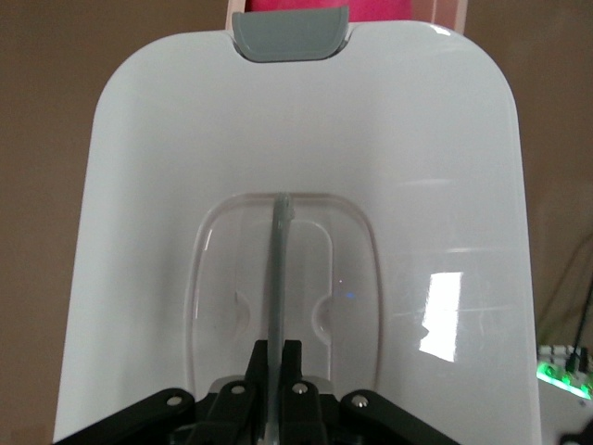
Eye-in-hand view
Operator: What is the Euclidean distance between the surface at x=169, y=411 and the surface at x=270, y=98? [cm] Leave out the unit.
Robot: 15.5
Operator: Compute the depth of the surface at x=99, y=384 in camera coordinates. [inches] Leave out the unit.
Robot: 6.6
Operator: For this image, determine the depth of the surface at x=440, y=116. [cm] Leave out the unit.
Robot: 18.4
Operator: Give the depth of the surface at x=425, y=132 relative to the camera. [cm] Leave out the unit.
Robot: 18.4
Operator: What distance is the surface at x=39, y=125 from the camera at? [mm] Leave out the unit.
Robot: 366
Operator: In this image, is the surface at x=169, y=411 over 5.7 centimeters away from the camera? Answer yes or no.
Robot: yes
